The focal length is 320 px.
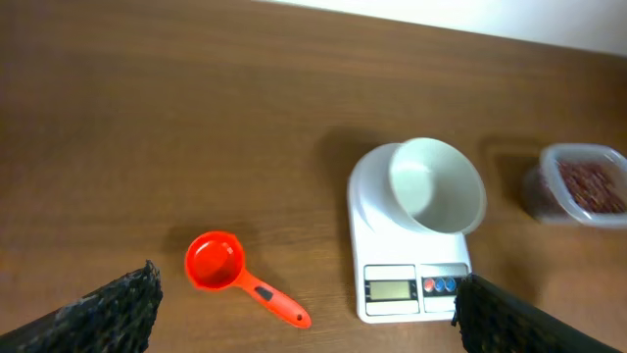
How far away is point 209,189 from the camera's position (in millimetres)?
383

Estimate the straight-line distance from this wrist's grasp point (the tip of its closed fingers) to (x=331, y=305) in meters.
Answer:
0.290

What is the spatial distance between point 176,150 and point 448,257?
36.4 centimetres

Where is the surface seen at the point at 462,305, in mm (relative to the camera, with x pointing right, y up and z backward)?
(45, -39, -97)

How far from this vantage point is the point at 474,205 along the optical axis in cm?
37.0

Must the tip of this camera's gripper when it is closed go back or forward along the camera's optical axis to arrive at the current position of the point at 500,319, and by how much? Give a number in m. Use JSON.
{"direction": "back", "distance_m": 0.017}

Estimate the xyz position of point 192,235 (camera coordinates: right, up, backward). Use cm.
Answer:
(-13.7, -6.6, -35.7)

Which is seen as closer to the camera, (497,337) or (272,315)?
(497,337)

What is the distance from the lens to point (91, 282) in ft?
1.030

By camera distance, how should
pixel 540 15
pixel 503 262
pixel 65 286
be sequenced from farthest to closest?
pixel 540 15 > pixel 503 262 > pixel 65 286

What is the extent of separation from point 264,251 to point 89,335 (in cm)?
30.7

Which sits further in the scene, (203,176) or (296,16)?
(296,16)

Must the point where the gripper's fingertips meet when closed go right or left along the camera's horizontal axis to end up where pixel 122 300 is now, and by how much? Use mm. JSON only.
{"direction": "left", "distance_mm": 46}

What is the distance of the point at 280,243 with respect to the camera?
37.7 cm

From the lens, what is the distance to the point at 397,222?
37.4cm

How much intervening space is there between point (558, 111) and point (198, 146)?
0.670 metres

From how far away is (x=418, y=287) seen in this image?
0.376 meters

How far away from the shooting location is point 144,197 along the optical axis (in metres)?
0.361

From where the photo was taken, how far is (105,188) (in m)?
0.354

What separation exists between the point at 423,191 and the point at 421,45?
1.096 feet

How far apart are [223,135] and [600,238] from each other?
603 mm

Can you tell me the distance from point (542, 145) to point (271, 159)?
488mm

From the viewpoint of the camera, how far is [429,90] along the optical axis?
1.811ft

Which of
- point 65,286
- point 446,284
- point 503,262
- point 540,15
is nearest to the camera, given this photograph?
point 65,286

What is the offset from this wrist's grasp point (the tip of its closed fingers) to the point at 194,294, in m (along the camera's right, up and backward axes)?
(-0.125, -0.090, -0.237)

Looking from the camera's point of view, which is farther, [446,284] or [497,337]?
[446,284]

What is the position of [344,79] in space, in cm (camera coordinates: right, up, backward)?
(4.9, 15.7, -51.3)
